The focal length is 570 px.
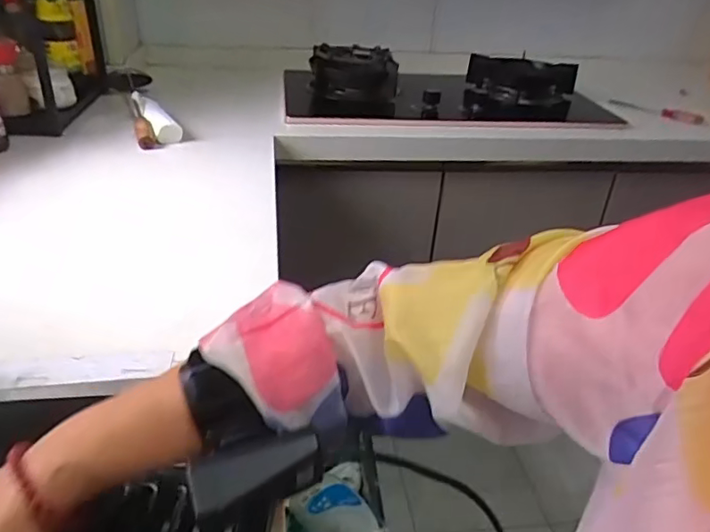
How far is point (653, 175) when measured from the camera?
127.3 centimetres

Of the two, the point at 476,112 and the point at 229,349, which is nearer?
the point at 229,349

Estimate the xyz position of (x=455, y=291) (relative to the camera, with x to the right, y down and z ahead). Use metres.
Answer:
(0.051, 0.013, 0.294)

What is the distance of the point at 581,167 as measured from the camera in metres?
1.23

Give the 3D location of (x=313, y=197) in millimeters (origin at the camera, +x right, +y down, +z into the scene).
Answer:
(-85, -139, 1164)

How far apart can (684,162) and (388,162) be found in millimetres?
668

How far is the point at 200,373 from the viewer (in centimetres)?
30.9

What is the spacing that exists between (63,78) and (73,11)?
0.17 m

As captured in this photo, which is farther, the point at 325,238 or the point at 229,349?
the point at 325,238

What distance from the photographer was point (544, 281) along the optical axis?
10.47 inches

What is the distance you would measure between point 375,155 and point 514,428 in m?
0.89

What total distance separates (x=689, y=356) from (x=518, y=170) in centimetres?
103.8

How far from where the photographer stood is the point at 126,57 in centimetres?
137.2

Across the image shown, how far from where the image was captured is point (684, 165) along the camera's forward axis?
1.27 meters

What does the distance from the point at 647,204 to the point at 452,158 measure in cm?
49.3

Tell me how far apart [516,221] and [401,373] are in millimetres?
1037

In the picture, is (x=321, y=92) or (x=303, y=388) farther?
(x=321, y=92)

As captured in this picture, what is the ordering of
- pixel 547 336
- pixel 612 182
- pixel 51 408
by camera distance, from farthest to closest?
1. pixel 612 182
2. pixel 51 408
3. pixel 547 336

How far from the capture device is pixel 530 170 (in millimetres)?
1209

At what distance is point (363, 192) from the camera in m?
1.19

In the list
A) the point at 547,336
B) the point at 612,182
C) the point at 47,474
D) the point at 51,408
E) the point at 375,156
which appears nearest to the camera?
the point at 547,336

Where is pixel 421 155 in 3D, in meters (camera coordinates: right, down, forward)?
(0.133, -0.222, 1.155)

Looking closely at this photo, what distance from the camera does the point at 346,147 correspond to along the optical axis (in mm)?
1119
